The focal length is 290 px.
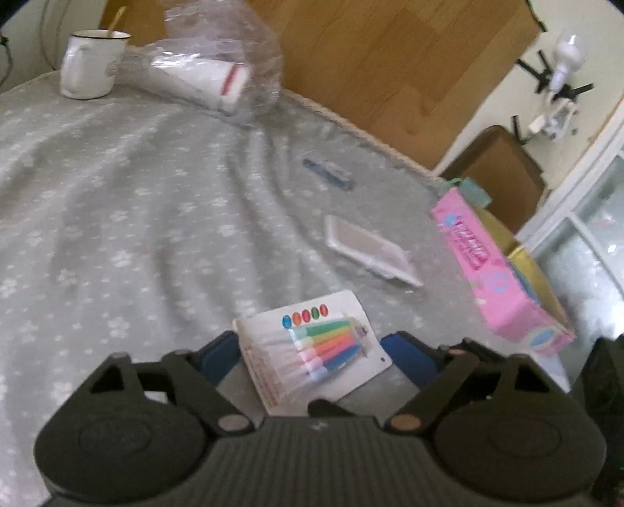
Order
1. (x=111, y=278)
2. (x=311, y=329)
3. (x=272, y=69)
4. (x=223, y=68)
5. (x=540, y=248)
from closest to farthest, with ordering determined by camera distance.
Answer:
(x=111, y=278)
(x=311, y=329)
(x=223, y=68)
(x=272, y=69)
(x=540, y=248)

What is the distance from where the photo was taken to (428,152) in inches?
21.83

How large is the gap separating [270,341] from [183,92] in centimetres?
35.5

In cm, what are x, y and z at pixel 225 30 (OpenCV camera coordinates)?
(-13.7, -34.6, 30.1)

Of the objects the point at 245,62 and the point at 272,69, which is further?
the point at 272,69

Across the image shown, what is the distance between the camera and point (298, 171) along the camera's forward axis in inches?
13.51

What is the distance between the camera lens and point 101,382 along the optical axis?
6.8cm

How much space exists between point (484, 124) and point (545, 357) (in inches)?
19.45

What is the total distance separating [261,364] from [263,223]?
0.125 meters

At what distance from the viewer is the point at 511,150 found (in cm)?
51.7

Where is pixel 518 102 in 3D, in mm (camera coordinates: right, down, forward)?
(445, -368, 452)

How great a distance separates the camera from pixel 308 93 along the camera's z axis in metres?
0.451

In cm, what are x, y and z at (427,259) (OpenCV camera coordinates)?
(14.4, -1.0, 36.7)

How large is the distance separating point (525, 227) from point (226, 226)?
0.860 m

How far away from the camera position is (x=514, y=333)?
13.62 inches

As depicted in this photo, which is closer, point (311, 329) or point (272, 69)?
point (311, 329)

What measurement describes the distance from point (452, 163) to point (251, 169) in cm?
47.9

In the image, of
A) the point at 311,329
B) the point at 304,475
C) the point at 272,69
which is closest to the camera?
the point at 304,475

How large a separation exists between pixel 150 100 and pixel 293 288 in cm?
32.0

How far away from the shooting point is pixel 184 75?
0.295 meters

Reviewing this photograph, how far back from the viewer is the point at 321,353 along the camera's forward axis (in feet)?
0.581

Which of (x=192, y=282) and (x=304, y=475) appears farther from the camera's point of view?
(x=192, y=282)

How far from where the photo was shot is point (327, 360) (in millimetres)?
176
